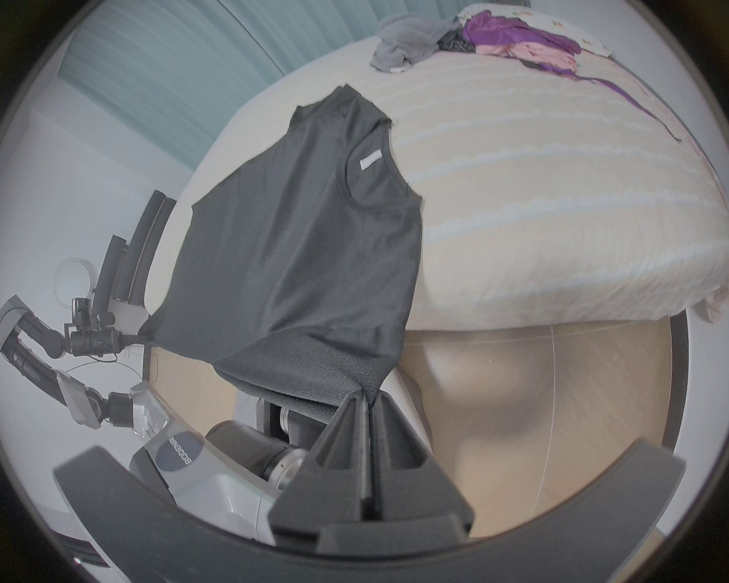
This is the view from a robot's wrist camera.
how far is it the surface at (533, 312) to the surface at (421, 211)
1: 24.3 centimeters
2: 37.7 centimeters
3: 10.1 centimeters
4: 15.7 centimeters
4
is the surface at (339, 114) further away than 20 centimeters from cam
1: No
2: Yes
2
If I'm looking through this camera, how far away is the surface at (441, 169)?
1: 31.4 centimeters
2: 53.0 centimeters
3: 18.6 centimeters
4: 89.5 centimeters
3
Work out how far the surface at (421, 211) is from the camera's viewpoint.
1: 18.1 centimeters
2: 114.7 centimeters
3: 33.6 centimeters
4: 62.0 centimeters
1
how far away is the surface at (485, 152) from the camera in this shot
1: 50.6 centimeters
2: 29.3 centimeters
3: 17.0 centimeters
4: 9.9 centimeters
3
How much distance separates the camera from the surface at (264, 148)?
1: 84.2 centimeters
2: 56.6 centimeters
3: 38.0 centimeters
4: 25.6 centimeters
3
